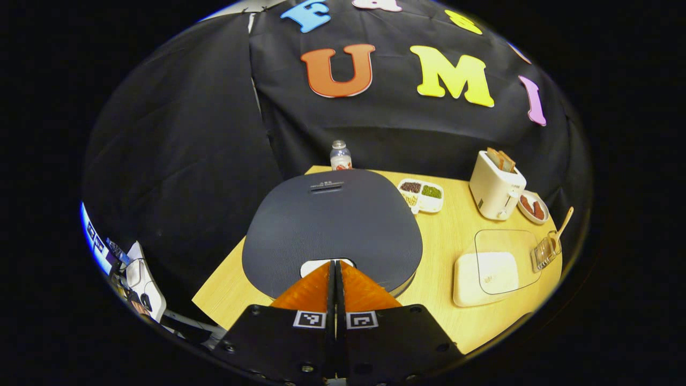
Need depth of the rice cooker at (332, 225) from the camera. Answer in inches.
7.6 inches
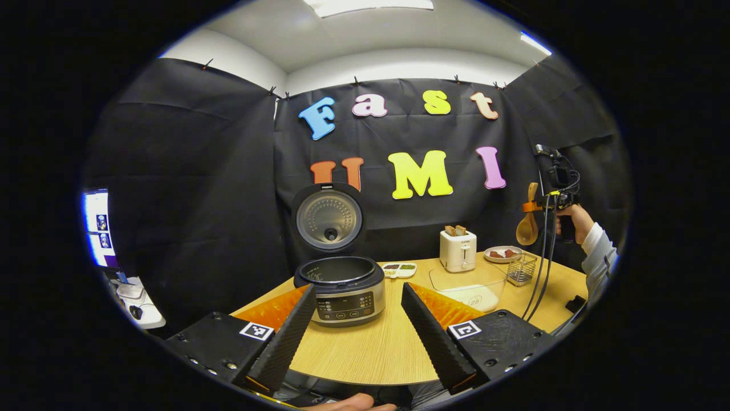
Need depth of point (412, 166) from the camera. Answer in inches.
37.7 inches
